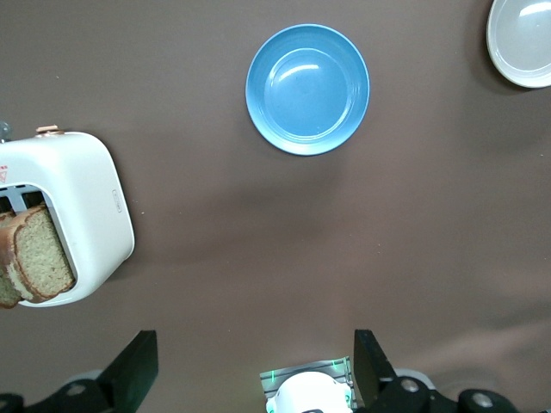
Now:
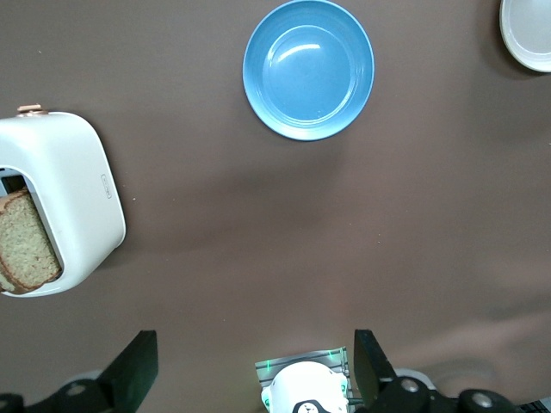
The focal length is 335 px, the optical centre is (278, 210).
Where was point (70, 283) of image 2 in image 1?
[82, 293]
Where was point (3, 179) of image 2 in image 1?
[24, 195]
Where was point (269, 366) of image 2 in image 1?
[273, 377]
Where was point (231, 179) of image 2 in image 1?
[235, 193]
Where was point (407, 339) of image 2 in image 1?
[410, 348]
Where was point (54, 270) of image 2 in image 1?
[68, 280]
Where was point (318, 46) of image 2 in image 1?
[316, 67]
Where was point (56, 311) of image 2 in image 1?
[66, 322]
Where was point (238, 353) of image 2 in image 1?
[242, 363]
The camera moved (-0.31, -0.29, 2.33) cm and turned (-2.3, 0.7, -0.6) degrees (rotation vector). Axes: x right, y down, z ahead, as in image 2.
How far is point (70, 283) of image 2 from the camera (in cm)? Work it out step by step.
Match in image 1: (82, 293)
Lens distortion: small
Corrected for the turn = (82, 293) rotated by (2.3, -0.7, 0.6) degrees = (77, 277)
Shift in x = 77 - 70 = 7 px, too small to triangulate
Depth ≈ 43.0 cm
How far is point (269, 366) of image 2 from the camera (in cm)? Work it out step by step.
Match in image 1: (273, 377)
Lens distortion: small
Corrected for the turn = (273, 377) rotated by (2.3, -0.7, 0.6) degrees = (267, 360)
Shift in y = 360 - 366 = -6 px, too small to triangulate
Depth ≈ 70.7 cm
